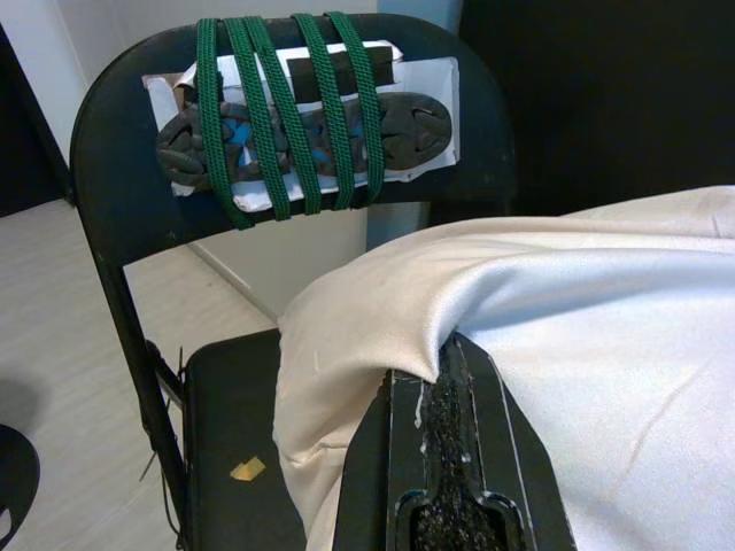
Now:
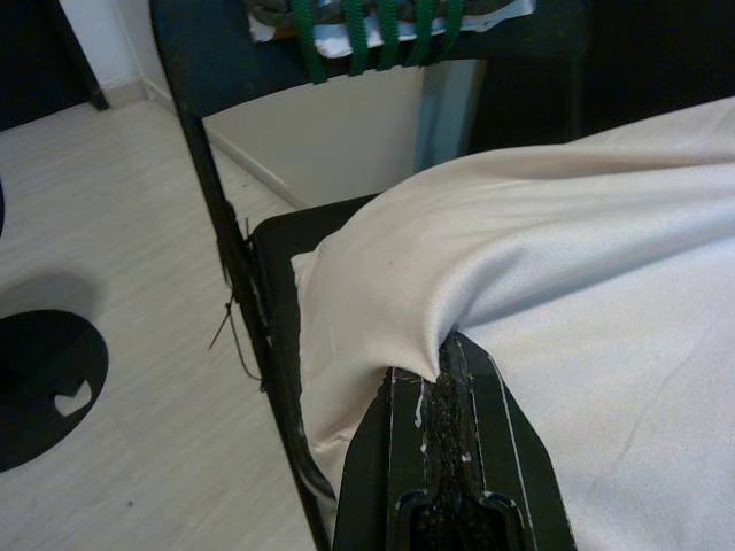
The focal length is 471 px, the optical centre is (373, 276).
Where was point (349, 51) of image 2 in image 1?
[270, 204]
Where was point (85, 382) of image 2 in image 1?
[7, 511]
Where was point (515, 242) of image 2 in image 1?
moved
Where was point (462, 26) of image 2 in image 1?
[385, 178]
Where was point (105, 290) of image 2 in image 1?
[49, 399]
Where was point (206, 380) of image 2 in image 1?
[146, 503]
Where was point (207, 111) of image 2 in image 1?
[127, 259]
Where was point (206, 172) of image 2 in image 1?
[123, 319]
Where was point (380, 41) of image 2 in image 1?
[302, 195]
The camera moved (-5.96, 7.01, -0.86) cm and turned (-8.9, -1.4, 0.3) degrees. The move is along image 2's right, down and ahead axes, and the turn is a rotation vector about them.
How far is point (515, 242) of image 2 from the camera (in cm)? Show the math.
Same point in image 1: it moved, so can't triangulate
Depth by eye ~ 10.9 cm
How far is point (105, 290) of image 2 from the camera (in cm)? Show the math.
Same point in image 1: (49, 399)
Lens distortion: small
With the camera's turn undone = (49, 399) rotated by (8.9, 1.4, -0.3) degrees = (75, 324)
Shift in y = 324 - 290 = 34 px
Pixels from centre = 324 - 276 = 48 px
Depth = (focal length * move down - pixels from centre * move ahead) / shift = (471 * 7.01 - 48 * (-0.86)) / 34 = (3301.71 - (-41.28)) / 34 = 3342.99 / 34 = 98.3 cm
